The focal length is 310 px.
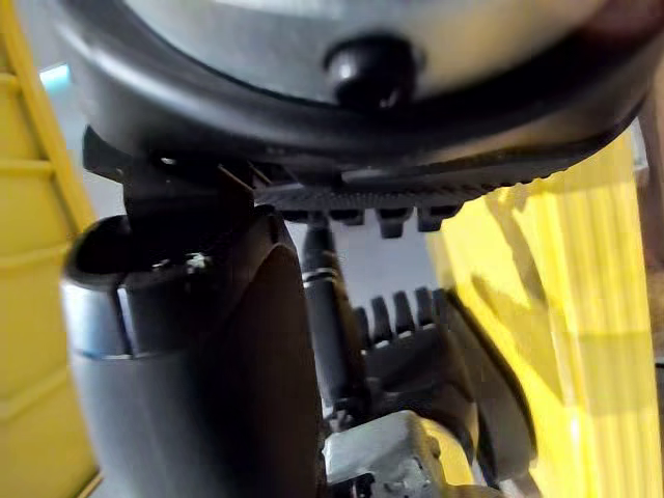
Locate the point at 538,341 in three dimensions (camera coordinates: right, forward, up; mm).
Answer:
(126, 198, -56)

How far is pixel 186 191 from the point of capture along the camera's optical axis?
59 millimetres

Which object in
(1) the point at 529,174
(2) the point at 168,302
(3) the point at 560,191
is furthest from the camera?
(3) the point at 560,191

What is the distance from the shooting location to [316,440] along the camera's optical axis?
7.8 cm

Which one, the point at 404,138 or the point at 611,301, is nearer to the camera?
the point at 404,138

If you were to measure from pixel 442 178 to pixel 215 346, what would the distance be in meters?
0.05

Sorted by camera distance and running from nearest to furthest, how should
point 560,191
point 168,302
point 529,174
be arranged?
point 168,302 < point 529,174 < point 560,191

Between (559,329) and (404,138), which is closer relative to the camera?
(404,138)

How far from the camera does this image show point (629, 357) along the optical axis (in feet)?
0.54

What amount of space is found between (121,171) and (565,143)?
0.287ft

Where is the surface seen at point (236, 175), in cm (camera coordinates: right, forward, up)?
(-2.1, 6.3, 1.6)

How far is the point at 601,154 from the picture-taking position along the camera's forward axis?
0.14m

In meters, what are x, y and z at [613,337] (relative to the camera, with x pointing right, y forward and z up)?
(0.143, 0.163, -0.044)

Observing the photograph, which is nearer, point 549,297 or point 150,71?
point 150,71

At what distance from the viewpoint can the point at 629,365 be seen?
0.17 metres

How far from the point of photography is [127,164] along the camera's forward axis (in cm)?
6.1

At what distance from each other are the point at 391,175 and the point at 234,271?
3.6cm

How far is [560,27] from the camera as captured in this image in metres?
0.04

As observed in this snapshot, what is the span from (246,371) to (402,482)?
0.435ft

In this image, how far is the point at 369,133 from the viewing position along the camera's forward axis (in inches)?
2.11

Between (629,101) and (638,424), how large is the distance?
209 mm

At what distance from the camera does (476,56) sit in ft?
0.15
